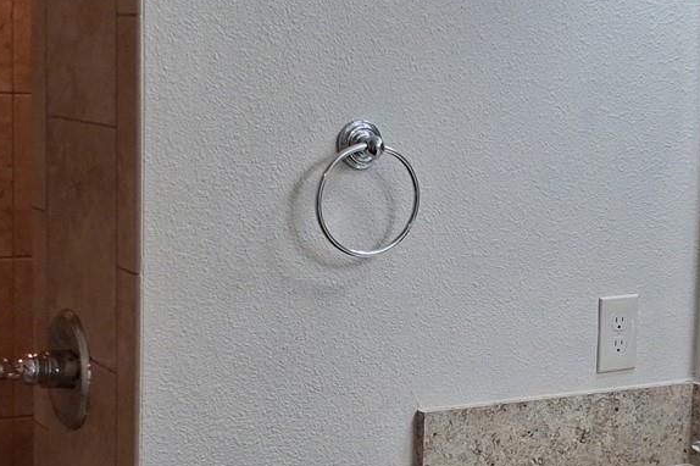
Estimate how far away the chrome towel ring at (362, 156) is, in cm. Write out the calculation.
Endpoints: (365, 119), (365, 259)
Physical size ≈ 19.5 cm
Apparent size = 259 − 119 = 140 px
Focal length ≈ 1520 px
Distance = focal length × physical size ÷ apparent size = 1520 × 19.5 ÷ 140 = 211.7 cm
